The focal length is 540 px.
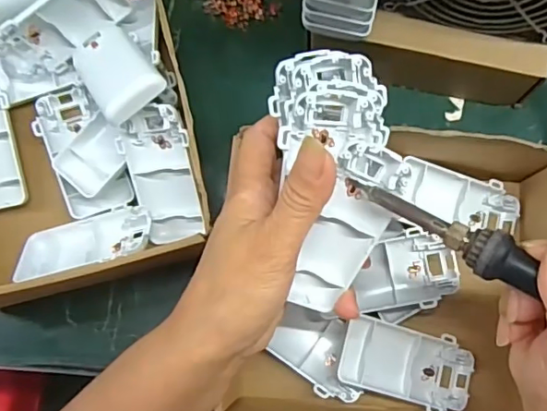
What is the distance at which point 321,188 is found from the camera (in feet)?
0.82

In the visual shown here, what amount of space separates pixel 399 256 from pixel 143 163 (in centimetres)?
18.5

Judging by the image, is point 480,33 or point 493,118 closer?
point 480,33

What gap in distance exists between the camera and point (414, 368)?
36.1 centimetres

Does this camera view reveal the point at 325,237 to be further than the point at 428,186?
No

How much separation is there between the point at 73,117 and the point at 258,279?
0.24 metres

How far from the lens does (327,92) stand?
27.1 centimetres

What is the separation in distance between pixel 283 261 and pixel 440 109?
21.5 cm

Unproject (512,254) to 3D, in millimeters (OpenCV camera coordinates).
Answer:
(106, 22, 232)

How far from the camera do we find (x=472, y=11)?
0.34 metres

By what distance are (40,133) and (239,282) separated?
21.9 centimetres

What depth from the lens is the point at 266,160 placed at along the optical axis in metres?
0.29

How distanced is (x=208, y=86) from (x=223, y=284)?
199 millimetres

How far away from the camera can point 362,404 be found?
1.192 ft

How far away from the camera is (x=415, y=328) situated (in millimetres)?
375

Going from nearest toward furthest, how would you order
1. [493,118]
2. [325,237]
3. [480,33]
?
1. [325,237]
2. [480,33]
3. [493,118]

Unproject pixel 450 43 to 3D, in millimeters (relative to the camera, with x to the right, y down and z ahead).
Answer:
(120, -108, 364)

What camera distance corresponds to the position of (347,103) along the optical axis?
0.895 ft

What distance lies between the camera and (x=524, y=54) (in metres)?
0.36

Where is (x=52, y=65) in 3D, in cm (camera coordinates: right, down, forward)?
(-16.1, -10.1, 41.1)

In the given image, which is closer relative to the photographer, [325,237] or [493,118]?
[325,237]

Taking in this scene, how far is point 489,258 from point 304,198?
8.7 cm

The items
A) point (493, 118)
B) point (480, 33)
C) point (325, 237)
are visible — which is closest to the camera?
point (325, 237)
